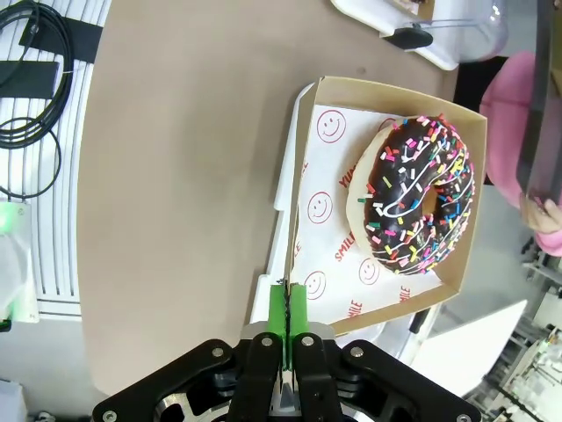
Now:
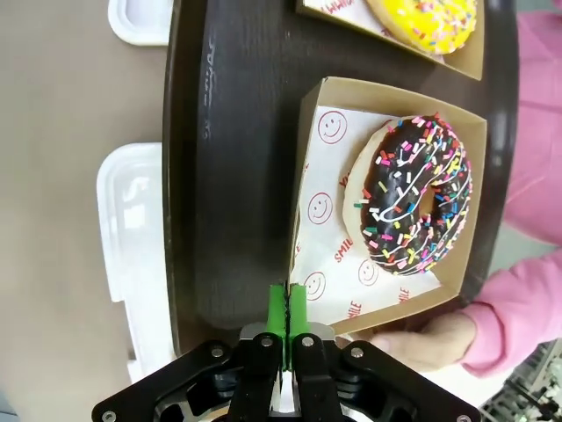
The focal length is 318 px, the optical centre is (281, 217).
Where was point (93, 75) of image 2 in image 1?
[299, 19]
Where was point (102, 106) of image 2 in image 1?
[302, 46]
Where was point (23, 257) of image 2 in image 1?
[187, 155]
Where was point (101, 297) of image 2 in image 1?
[253, 208]
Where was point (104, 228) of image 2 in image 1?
[290, 141]
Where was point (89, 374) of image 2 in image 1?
[204, 294]
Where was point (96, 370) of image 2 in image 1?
[214, 289]
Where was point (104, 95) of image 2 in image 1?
[305, 38]
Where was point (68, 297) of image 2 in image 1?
[221, 204]
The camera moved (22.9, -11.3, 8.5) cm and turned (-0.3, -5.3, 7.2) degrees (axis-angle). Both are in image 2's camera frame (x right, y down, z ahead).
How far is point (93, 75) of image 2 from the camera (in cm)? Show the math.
In image 1: (299, 19)
Lens distortion: too large to triangulate
Depth by eye ≈ 27.8 cm
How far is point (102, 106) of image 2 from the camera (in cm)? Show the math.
In image 1: (302, 46)
Lens distortion: too large to triangulate
Depth by eye ≈ 29.3 cm
